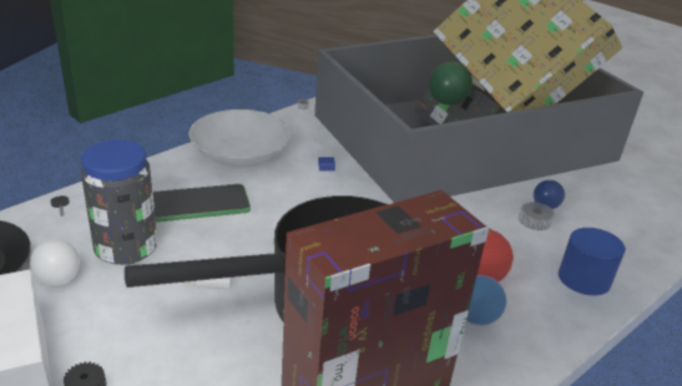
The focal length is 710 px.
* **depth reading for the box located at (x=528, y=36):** 1.070m.
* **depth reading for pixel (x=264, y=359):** 0.755m.
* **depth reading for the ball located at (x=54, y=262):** 0.791m.
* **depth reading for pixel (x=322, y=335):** 0.584m.
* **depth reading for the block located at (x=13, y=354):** 0.615m.
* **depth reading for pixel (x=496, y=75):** 1.075m.
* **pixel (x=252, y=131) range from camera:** 1.159m.
